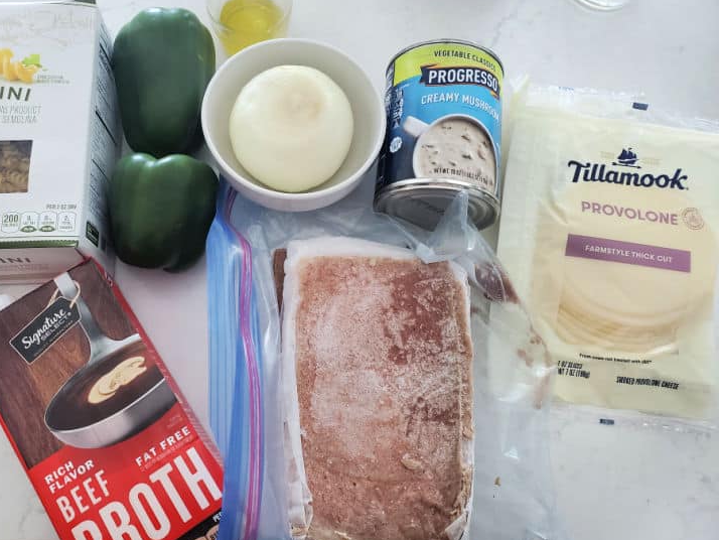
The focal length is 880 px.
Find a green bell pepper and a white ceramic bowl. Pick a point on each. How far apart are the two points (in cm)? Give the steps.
Green bell pepper: at (162, 80), depth ≈ 62.6 cm
White ceramic bowl: at (294, 56), depth ≈ 62.2 cm
Gap in the image plane ≈ 9.6 cm
Depth gap = 62.6 − 62.2 = 0.4 cm
Straight-line distance = √(gap in the image plane² + depth gap²) = √(9.6² + 0.4²) = 9.6 cm
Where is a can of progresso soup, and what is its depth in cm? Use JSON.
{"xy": [441, 132], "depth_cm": 57.8}
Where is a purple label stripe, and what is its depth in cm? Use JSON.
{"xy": [628, 253], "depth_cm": 61.0}
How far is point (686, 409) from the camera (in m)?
0.599
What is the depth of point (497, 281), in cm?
59.7
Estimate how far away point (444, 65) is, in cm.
58.6
